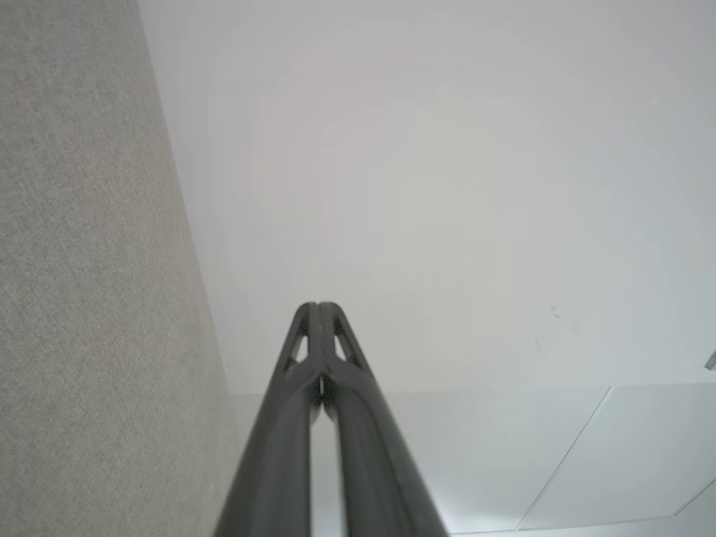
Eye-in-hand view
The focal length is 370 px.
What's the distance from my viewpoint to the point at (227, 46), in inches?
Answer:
18.2 in
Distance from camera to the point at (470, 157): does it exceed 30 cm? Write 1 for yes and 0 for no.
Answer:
1
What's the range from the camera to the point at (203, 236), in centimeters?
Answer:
61.9 cm
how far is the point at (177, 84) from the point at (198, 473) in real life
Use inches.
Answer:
19.5 in
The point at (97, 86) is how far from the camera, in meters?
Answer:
0.223 m
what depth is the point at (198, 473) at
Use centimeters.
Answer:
39.3 cm
